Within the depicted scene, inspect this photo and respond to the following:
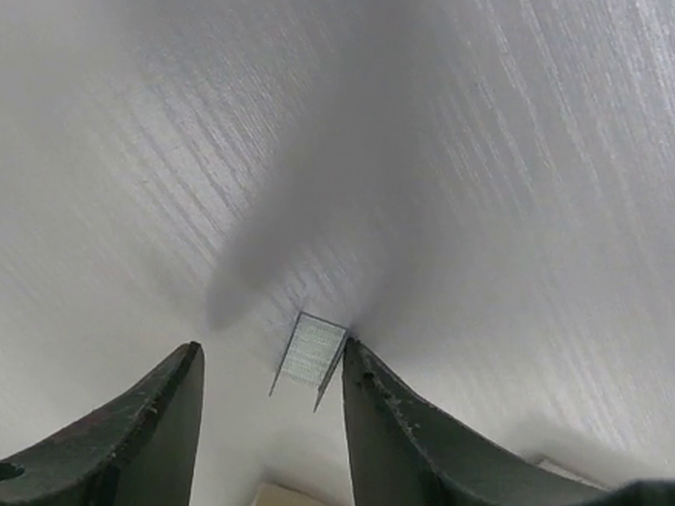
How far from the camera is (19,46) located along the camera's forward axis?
0.387ft

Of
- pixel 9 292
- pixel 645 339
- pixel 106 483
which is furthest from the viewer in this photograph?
pixel 9 292

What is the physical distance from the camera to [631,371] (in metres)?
0.14

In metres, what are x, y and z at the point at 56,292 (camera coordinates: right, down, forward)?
(-0.075, 0.011, 0.154)

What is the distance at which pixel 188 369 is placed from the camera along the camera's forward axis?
118 millimetres

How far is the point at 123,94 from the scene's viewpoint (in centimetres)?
12.1

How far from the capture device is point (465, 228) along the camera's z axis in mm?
125

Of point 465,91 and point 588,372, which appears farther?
point 588,372

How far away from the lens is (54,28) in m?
0.12

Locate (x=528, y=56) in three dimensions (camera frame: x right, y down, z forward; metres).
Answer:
(0.032, -0.033, 0.106)

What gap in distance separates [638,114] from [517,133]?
20 mm

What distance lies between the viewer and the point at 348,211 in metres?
0.13

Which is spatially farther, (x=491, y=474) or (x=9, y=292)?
(x=9, y=292)

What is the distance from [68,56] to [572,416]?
0.14m

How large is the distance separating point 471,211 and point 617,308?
0.04 meters

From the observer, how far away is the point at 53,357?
16.9 cm

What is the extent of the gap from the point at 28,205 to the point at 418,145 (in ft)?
0.30

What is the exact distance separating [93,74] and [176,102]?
18 mm

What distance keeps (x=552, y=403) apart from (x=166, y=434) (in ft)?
0.31

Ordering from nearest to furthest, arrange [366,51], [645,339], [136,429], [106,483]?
[106,483] → [136,429] → [366,51] → [645,339]

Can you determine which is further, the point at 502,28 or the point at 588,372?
the point at 588,372

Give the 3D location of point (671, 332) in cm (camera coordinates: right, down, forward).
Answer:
(7.0, 1.7, 13.1)

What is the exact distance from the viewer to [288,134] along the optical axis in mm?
120
